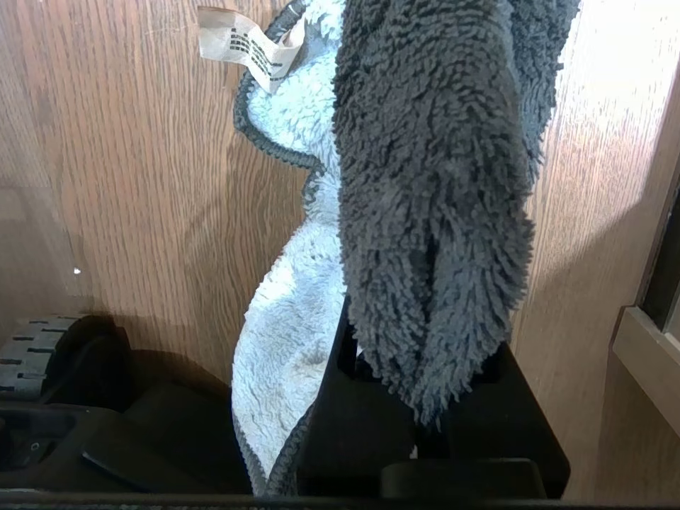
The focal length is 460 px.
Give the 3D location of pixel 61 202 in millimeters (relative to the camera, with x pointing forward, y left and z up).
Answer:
(493, 291, 56)

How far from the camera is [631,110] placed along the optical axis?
424 mm

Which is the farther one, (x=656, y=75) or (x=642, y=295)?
(x=642, y=295)

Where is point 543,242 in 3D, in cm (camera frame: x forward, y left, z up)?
(48.2, -22.0, 1.4)

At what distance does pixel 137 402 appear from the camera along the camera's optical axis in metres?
0.494

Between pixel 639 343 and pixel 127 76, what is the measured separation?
587 millimetres

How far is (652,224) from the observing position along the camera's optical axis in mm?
471

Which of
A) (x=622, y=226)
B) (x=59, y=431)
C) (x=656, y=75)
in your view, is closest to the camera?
(x=59, y=431)

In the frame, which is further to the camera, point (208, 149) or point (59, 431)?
point (208, 149)

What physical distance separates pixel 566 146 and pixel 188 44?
1.224 ft

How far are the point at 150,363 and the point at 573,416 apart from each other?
549 mm

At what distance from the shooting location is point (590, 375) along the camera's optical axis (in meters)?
0.558

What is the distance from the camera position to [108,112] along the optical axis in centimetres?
45.1

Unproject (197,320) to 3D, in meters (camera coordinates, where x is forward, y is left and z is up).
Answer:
(0.541, 0.166, -0.075)

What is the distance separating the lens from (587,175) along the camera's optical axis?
451 millimetres

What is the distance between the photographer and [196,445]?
0.458m

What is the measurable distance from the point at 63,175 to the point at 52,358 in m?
0.184

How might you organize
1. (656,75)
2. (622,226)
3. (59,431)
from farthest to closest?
(622,226)
(656,75)
(59,431)

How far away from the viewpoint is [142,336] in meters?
0.554

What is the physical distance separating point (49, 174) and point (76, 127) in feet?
0.201

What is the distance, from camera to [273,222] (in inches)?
19.18

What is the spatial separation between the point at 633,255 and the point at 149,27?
21.42 inches
